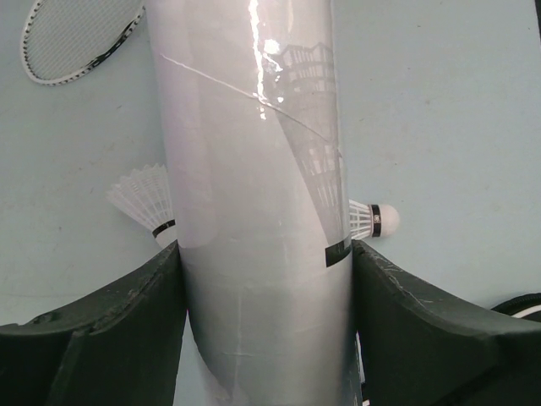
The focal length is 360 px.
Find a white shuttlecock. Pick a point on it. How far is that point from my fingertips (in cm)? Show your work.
Where the fingertips would meet: pixel (271, 247), depth ≈ 14.9 cm
White shuttlecock: pixel (374, 217), depth ≈ 28.3 cm
Ahead = object depth − fingertip depth = 28.3 − 14.9 = 13.4 cm
Right of the fingertips ≈ 7.9 cm
Down from the fingertips ≈ -0.7 cm
Total distance = √(ahead² + right² + down²) = √(13.4² + 7.9² + (-0.7)²) = 15.6 cm
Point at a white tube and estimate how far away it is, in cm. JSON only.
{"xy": [243, 50], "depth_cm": 10.3}
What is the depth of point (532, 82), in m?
0.285
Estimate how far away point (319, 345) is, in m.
0.117
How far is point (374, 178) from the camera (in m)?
0.314
